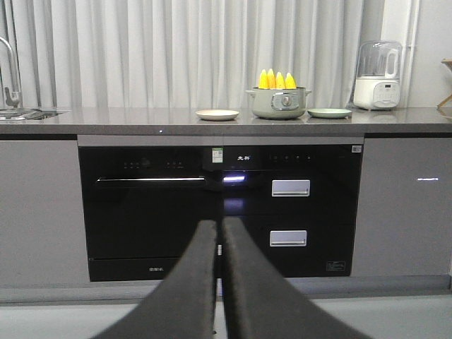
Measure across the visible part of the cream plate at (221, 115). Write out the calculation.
Real size ≈ 17.3 cm
Endpoints: (197, 115), (237, 115)
Apparent size = 237 − 197 = 40 px
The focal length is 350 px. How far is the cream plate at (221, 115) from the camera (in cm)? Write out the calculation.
Depth = focal length × real size ÷ apparent size = 350 × 17.3 ÷ 40 = 151.4 cm
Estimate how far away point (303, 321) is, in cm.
6.2
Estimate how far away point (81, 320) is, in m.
1.450
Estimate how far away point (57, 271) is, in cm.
151.1
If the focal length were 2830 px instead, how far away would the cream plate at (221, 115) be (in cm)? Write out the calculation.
Depth = focal length × real size ÷ apparent size = 2830 × 17.3 ÷ 40 = 1224.0 cm
